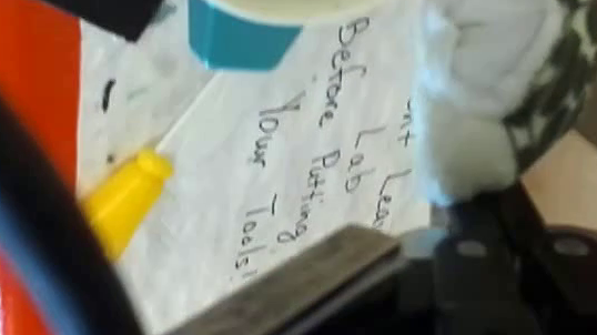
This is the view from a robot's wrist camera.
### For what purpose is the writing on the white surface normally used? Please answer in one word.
Communication

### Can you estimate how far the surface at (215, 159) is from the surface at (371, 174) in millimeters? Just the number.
98

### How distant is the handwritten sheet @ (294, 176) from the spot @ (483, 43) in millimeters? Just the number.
228

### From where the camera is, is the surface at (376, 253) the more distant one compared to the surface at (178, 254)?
no

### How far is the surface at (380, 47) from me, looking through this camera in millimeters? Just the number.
339

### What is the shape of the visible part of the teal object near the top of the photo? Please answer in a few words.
Roughly a trapezoid, narrower at the bottom

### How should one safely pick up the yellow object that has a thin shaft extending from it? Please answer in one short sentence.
Grasp it by the thick yellow part and keep the thin shaft pointed away from people.

